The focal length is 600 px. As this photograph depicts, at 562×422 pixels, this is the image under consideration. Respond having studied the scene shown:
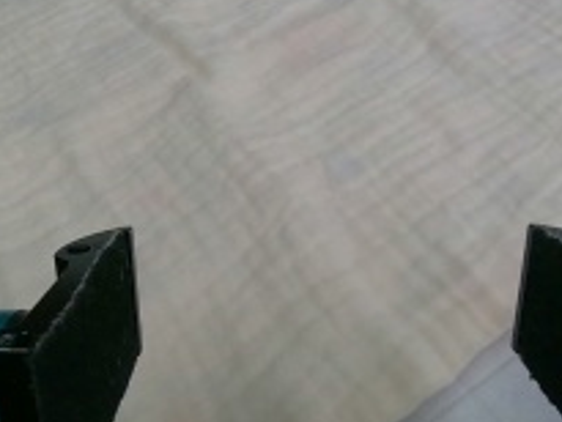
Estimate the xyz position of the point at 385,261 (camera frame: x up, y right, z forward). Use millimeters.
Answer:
(-14, 29, 167)

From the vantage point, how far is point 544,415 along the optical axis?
136mm

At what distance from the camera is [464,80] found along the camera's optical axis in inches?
8.37

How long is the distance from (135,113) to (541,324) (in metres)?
0.16

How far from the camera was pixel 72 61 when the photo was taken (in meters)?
0.24

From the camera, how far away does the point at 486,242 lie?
0.17m

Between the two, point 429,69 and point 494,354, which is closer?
point 494,354

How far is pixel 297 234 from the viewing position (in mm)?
175

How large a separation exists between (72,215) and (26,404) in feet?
0.42

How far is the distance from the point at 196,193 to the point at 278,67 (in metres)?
0.07

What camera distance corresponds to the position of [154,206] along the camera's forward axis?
0.612ft

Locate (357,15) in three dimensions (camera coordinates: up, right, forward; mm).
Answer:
(78, 31, 243)

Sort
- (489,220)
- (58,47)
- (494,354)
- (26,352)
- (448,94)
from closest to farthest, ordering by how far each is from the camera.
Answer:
(26,352)
(494,354)
(489,220)
(448,94)
(58,47)

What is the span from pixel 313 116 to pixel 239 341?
0.09 m

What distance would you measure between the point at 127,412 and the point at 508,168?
13.1 cm

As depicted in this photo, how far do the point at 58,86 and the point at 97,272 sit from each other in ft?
0.55

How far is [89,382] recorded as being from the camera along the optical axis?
0.08m

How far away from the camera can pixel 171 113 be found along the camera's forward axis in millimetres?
214

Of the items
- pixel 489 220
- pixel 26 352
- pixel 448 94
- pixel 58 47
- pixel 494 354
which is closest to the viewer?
pixel 26 352

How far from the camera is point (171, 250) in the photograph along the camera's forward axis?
175mm

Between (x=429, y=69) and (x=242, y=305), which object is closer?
(x=242, y=305)

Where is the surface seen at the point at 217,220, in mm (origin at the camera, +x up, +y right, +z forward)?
(-3, -19, 181)

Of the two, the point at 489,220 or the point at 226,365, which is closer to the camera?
the point at 226,365
